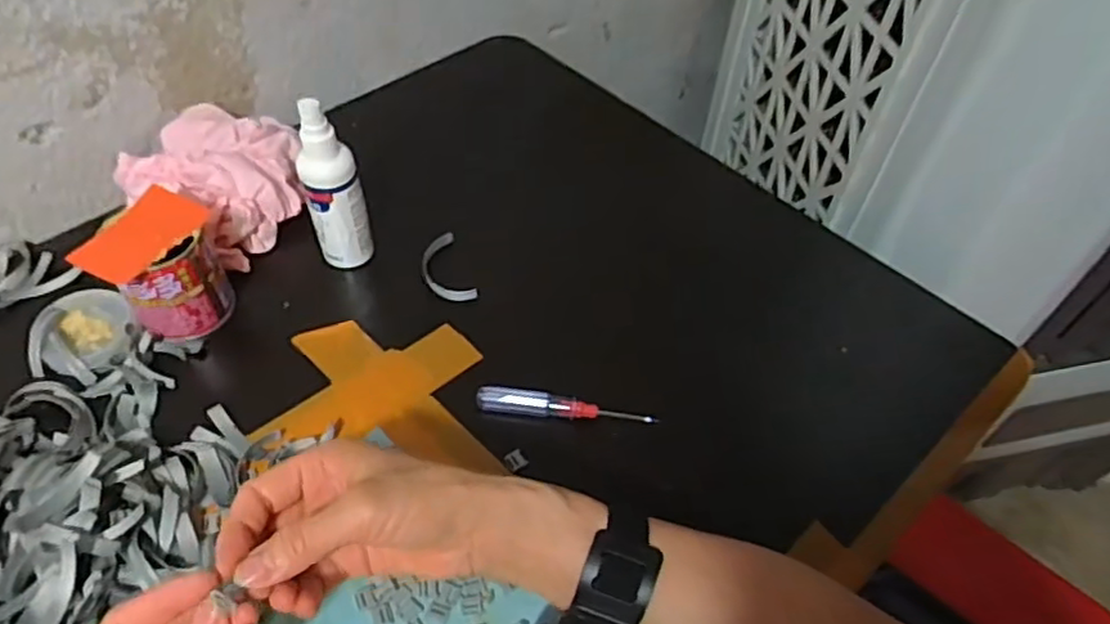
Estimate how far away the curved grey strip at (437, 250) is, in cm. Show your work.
Edge pixels: (437, 236), (466, 302)
Real span across the view ≈ 5.6 cm
Span in pixels = √((466 - 437)² + (302 - 236)²) = 72 px
Focal length ≈ 720 px
Depth = focal length × real span / span in pixels = 720 × 5.6 / 72 = 56.0 cm
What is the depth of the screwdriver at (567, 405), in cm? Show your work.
Edge pixels: (476, 398), (658, 420)
Real span across the view ≈ 12.4 cm
Span in pixels = √((658 - 476)² + (420 - 398)²) = 183 px
Depth = focal length × real span / span in pixels = 720 × 12.4 / 183 = 48.8 cm
